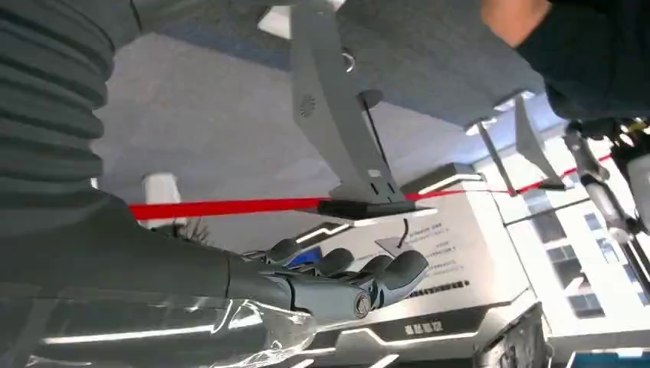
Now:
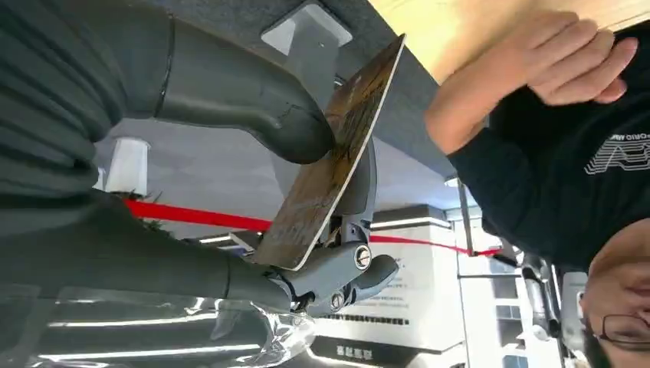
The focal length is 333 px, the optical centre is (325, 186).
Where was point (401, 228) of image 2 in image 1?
[435, 192]
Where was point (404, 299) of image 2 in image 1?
[456, 261]
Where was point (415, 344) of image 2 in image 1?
[482, 302]
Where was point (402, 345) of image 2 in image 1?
[469, 306]
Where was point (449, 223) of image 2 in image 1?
[479, 175]
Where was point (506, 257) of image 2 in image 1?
[551, 185]
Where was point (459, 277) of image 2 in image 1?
[505, 225]
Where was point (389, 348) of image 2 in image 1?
[457, 313]
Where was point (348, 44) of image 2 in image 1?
[344, 7]
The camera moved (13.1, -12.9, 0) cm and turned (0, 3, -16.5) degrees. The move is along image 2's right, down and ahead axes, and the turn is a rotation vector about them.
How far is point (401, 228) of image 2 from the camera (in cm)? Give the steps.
In image 1: (435, 192)
Lens distortion: small
Corrected for the turn = (435, 192) rotated by (0, -3, 16.5) degrees = (410, 220)
Parallax in x = 410 - 401 = 9 px, too small to triangulate
Estimated depth ≈ 579.5 cm
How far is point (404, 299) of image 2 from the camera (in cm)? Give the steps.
In image 1: (456, 261)
Lens distortion: small
Corrected for the turn = (456, 261) rotated by (0, -3, 16.5) degrees = (410, 291)
Parallax in y = 291 - 299 = -8 px, too small to triangulate
Estimated depth ≈ 551.8 cm
